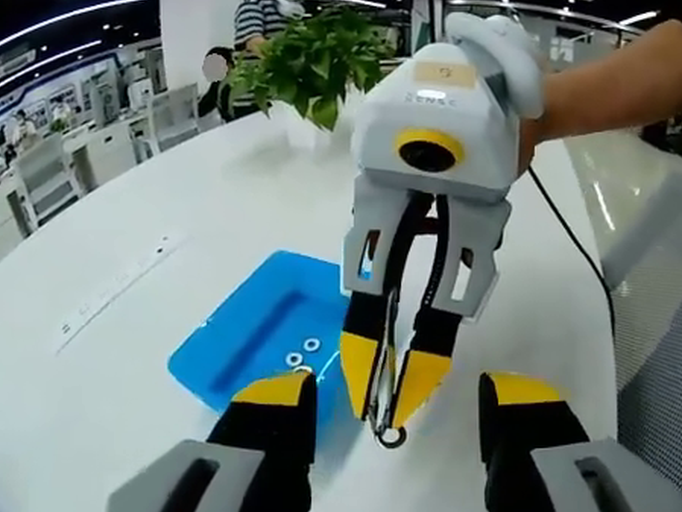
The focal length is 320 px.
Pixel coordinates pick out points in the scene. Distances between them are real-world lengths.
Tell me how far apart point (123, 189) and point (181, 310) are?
0.595 m

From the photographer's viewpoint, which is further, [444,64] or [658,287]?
[658,287]

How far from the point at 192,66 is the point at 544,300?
356.8cm

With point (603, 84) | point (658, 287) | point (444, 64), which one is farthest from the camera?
point (658, 287)

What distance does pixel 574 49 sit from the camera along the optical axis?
3.804 meters

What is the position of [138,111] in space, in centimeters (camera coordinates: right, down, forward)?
(-181.4, -116.6, 217.7)

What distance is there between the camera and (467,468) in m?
0.178

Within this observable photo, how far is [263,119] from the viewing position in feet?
3.685

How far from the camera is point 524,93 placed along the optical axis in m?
0.100

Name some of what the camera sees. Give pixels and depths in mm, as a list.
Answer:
- blue container (255, 335): 300 mm

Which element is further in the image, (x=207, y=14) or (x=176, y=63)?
(x=176, y=63)

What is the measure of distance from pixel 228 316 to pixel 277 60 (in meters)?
0.563

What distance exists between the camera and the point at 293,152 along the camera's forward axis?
2.412 ft

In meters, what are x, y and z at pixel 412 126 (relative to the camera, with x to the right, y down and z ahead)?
(0.025, -0.046, 0.107)

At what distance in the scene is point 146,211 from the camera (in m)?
0.571

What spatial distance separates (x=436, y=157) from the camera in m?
0.115

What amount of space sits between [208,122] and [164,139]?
1.575ft

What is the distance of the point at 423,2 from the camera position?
1.499 meters
